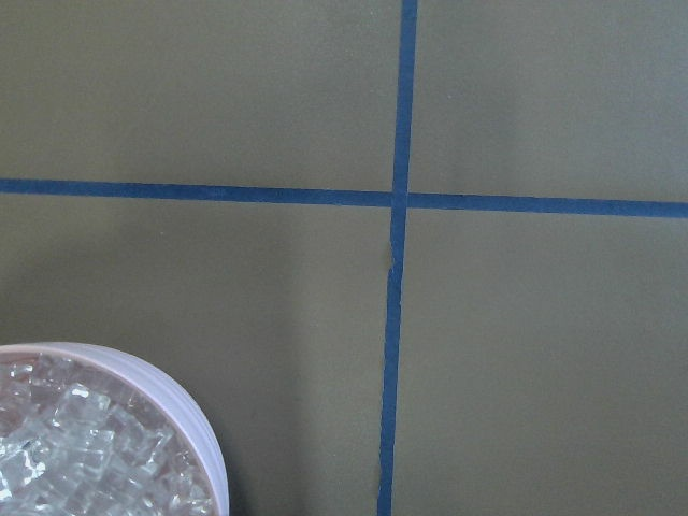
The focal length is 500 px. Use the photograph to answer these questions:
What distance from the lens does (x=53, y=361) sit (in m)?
0.295

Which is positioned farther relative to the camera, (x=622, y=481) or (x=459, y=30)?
(x=622, y=481)

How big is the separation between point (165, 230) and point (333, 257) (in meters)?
0.116

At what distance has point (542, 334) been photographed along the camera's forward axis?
33.6cm

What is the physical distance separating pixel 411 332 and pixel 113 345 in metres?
0.206

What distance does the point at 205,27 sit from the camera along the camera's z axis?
1.068ft

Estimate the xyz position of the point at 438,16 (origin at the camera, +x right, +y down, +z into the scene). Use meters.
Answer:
(0.060, -0.155, 0.320)

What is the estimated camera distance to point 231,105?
32.9 centimetres

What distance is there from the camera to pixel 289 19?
12.73 inches

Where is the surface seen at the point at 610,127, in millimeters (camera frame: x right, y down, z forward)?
(172, -84, 323)

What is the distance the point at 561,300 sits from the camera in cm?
33.3

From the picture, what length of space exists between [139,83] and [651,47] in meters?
0.335

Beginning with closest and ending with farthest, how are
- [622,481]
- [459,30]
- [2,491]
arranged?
[2,491]
[459,30]
[622,481]

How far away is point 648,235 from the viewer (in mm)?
328

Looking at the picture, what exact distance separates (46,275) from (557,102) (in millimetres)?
362

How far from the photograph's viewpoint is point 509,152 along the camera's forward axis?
32.6 cm

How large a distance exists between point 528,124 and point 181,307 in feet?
0.861

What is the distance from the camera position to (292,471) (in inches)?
13.72

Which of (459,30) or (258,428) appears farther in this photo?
(258,428)

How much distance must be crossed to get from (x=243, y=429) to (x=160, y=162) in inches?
7.54

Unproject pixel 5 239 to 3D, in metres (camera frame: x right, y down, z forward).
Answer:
(-0.234, -0.012, 0.341)

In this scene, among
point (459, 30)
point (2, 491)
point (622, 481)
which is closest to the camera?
point (2, 491)

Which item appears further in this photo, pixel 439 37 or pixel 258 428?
pixel 258 428
